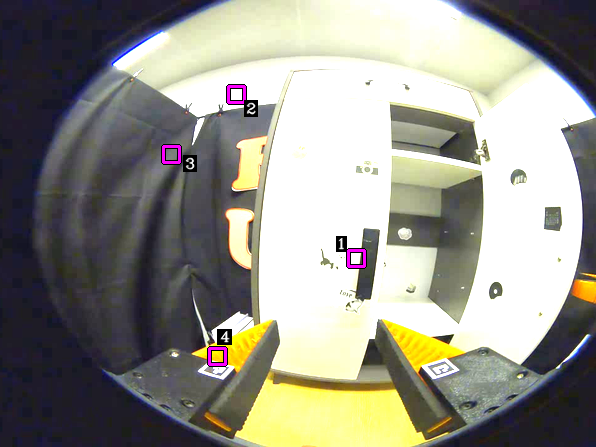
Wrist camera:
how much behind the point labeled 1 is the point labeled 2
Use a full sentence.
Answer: Subtracting the depth of the point labeled 1 from that of the point labeled 2 gives 635 mm.
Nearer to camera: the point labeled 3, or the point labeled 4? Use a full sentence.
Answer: Out of the point labeled 3 and the point labeled 4, closest to the camera is the point labeled 4.
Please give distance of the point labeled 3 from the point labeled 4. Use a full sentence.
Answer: The real-world distance between the point labeled 3 and the point labeled 4 is approximately 1094 mm.
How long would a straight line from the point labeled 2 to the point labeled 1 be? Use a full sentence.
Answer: Between the point labeled 2 and the point labeled 1, the distance is 1339 mm.
